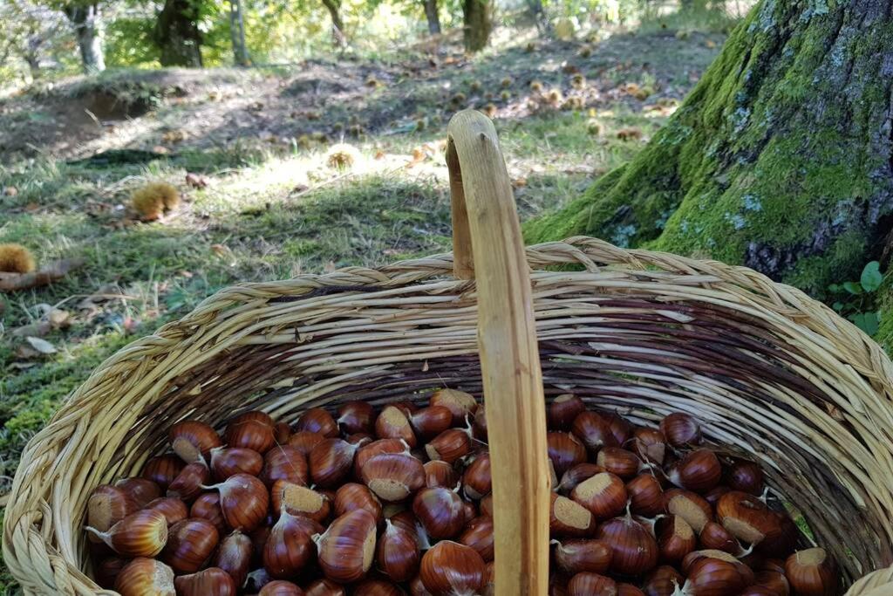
**How long would a straight line from pixel <495, 406> to the shiny brown chestnut seen at <136, 534> be, in cm? Leave out the unit.**
19.5

**The shiny brown chestnut seen at <136, 534> — depth, in cm? Leave out the unit.**
43.2

**At what distance from the camera does pixel <500, 212> appear, in cm? Leave out the unit.**
36.0

**Need depth of pixel <865, 79> from the camera. Use cm. Leave out the unit.**
56.5

**Ranking pixel <495, 406> and pixel <212, 499> by distance from the camera, which comes out farther?**
pixel <212, 499>

